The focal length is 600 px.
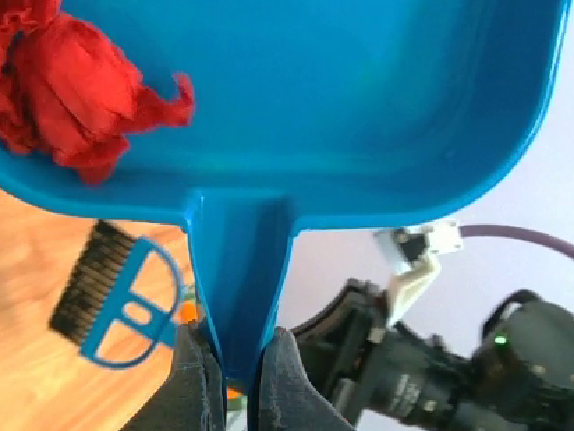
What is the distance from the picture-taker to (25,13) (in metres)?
0.108

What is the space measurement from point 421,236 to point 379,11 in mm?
270

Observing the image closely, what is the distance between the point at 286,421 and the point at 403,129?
0.073 metres

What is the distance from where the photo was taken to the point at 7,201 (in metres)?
0.539

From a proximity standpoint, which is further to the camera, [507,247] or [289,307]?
[289,307]

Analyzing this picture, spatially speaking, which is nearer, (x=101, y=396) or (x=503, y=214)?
(x=101, y=396)

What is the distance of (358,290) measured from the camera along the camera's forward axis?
1.355 feet

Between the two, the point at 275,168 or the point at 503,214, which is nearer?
the point at 275,168

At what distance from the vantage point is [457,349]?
85.4cm

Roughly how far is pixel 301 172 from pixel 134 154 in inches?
1.43

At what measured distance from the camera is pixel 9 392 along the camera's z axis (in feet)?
1.622

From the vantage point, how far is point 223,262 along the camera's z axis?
0.120 meters

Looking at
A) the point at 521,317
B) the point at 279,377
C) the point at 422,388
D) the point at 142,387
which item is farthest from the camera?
the point at 142,387

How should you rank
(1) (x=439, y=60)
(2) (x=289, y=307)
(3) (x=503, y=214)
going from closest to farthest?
(1) (x=439, y=60) → (3) (x=503, y=214) → (2) (x=289, y=307)

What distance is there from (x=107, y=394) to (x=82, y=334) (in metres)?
0.197

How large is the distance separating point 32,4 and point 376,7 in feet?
0.220

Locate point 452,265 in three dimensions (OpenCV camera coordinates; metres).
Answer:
(0.223, 0.070, 0.832)

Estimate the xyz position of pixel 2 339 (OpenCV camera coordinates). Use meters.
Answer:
(-0.247, 0.107, 0.499)

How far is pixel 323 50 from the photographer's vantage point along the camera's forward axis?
0.425 feet

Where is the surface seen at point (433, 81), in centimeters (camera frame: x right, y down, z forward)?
(3.1, -2.8, 13.3)

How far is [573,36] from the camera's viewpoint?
2.349 feet

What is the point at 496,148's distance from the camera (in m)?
0.122

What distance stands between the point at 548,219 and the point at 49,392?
61.1 cm
